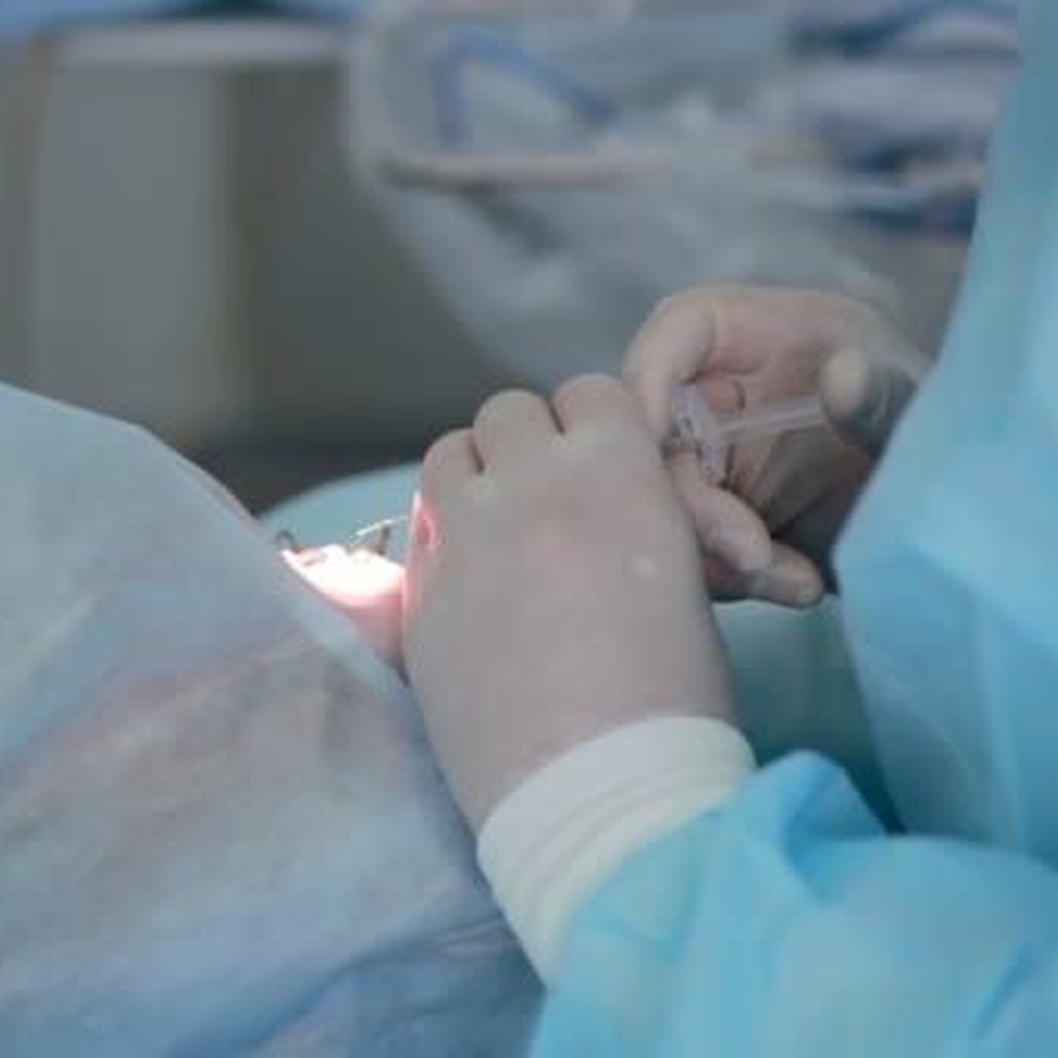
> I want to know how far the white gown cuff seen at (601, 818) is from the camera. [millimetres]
Roughly 968 mm.
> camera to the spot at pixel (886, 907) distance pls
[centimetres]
Depth: 90.5 cm.
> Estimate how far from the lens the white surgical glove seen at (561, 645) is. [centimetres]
99.5 cm.
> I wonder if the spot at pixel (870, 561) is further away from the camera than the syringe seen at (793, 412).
Nope.
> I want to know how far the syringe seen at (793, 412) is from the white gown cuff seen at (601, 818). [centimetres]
Best guess: 21.1 cm.
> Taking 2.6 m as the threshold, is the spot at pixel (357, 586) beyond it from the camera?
Nope.
